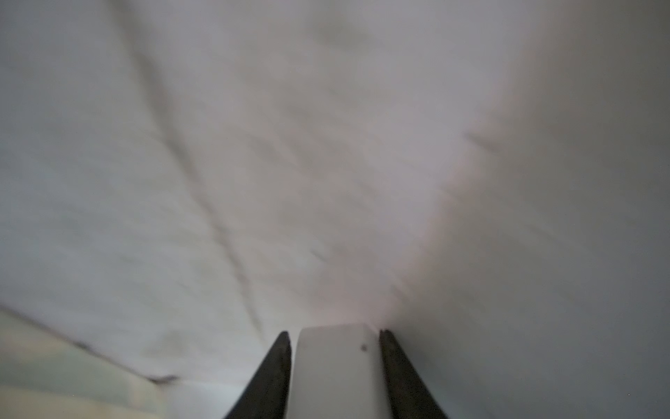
Tell me if the surface at (296, 365) is nearer to the camera than 3.4 cm. Write 1 for yes and 0 for no.
Answer: 0
How much distance lies between the surface at (381, 388) and the surface at (296, 365), point to point (centimetres)?
Answer: 2.8 cm
Guess how far the surface at (407, 372) is from the lens. Answer in centimetres.
Answer: 7.1 cm
